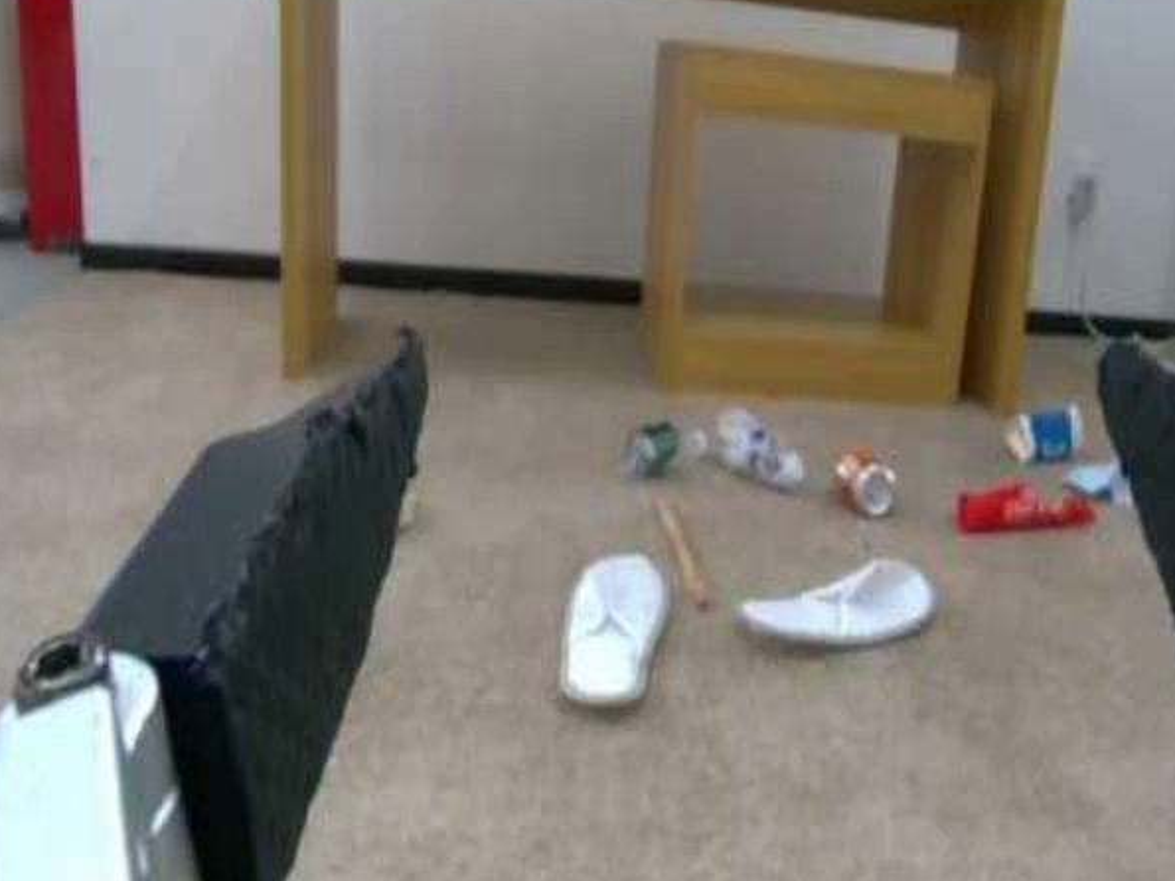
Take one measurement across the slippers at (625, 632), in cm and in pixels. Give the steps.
Physical size ≈ 9.9 cm
Edges: (565, 620), (660, 639)
Size in pixels = √((660 - 565)² + (639 - 620)²) = 97 px
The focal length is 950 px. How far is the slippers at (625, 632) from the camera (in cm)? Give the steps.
Depth = focal length · physical size / size in pixels = 950 · 9.9 / 97 = 97.0 cm
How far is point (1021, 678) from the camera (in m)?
1.02
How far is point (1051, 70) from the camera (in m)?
1.71
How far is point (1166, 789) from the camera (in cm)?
87.8
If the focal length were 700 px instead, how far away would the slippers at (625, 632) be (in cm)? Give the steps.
Depth = focal length · physical size / size in pixels = 700 · 9.9 / 97 = 71.4 cm
